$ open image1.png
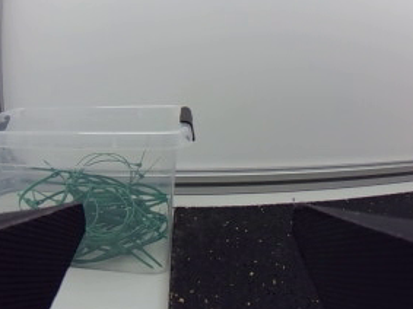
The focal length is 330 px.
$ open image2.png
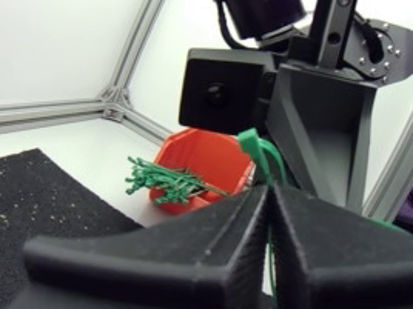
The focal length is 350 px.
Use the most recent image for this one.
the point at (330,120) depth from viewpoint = 6.0 in
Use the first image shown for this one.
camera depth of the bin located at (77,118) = 18.4 in
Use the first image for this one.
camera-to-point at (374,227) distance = 2.6 in
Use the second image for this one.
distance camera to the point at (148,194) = 24.7 in
